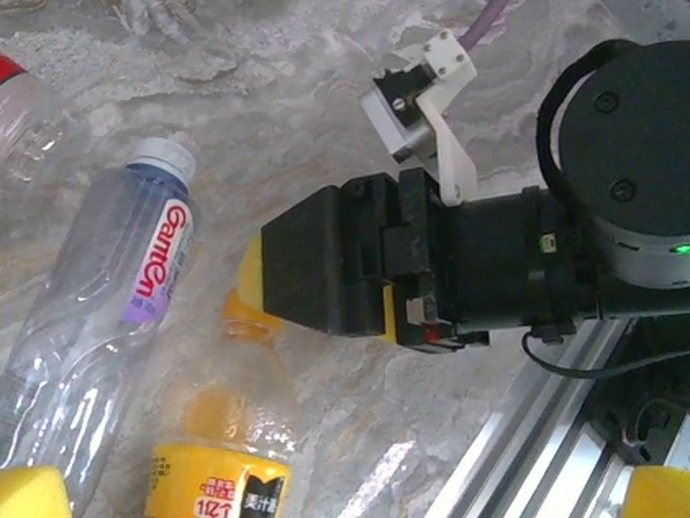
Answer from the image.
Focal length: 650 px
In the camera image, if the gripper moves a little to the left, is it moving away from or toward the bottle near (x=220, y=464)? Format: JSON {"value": "toward"}
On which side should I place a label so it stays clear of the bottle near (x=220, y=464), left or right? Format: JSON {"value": "right"}
